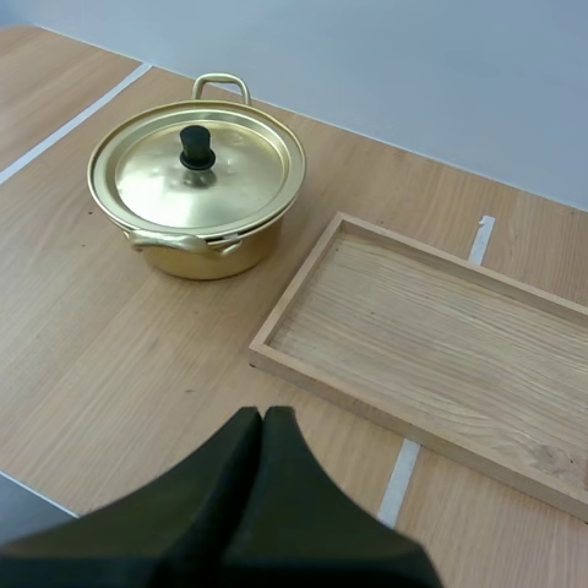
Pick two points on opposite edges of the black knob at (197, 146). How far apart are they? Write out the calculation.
Real size ≈ 3.4 cm
Opposite edges: (197, 125), (197, 170)
Apparent size = 170 - 125 = 45 px
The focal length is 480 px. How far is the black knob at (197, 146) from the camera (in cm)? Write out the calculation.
Depth = focal length * real size / apparent size = 480 * 3.4 / 45 = 36.3 cm
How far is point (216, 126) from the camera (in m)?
0.41
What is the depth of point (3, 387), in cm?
33.4
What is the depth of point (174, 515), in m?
0.06
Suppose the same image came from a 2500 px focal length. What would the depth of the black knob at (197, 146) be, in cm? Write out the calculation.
Depth = focal length * real size / apparent size = 2500 * 3.4 / 45 = 188.9 cm
